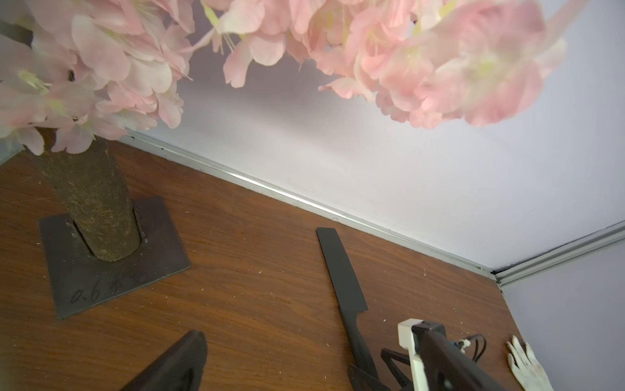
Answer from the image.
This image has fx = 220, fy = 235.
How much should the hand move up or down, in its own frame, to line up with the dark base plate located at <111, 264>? 11.1 centimetres down
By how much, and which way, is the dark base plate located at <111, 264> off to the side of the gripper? 27.3 centimetres to the left
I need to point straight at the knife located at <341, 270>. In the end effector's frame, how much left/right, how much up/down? 5.8 centimetres to the right, then 22.0 centimetres down
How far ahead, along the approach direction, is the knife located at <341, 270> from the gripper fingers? About 27.6 centimetres
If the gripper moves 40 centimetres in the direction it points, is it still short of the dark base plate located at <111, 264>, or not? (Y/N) N
